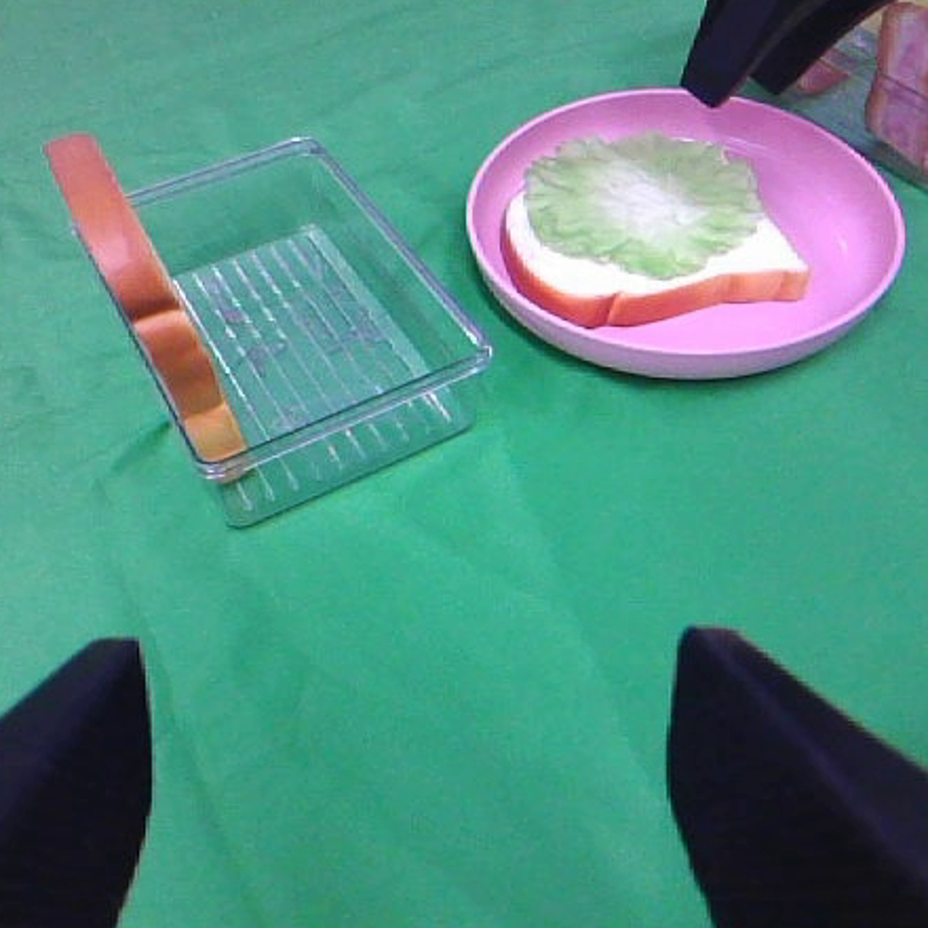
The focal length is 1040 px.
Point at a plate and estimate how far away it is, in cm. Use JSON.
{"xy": [827, 199], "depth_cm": 54.4}
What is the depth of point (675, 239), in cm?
51.0
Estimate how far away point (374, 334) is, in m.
0.52
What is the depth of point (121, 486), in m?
0.46
